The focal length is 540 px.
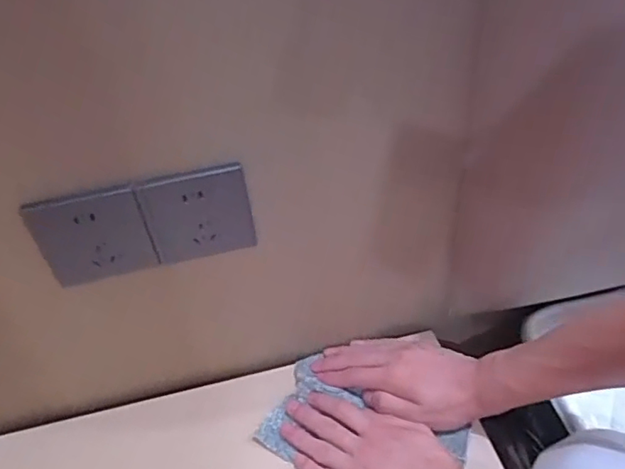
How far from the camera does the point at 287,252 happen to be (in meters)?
0.630

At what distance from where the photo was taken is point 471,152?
527 mm

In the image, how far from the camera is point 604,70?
0.422 metres

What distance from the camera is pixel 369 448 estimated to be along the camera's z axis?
49.2cm

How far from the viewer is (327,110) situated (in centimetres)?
53.3

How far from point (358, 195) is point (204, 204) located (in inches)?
8.08

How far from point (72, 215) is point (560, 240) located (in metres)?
0.471

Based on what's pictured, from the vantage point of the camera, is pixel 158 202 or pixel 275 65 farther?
pixel 275 65

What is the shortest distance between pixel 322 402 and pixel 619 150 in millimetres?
368

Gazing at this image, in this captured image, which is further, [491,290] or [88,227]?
[491,290]

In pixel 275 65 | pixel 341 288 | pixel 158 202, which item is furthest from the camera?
pixel 341 288

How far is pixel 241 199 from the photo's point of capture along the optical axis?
1.481 ft

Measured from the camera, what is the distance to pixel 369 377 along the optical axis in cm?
54.3

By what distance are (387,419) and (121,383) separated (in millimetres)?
294

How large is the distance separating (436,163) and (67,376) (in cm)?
44.7

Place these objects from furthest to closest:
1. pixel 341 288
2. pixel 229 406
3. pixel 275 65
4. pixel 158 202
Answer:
pixel 341 288 → pixel 229 406 → pixel 275 65 → pixel 158 202

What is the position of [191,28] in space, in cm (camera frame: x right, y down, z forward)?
(-11.5, -19.5, 50.8)

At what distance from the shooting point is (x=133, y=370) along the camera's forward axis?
59.8cm

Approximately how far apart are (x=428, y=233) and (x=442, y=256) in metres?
0.033

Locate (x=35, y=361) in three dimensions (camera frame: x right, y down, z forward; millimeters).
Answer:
(-283, 129, 547)

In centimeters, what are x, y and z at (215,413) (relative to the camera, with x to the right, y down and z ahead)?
(-10.0, 18.6, 55.6)

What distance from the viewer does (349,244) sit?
624 mm
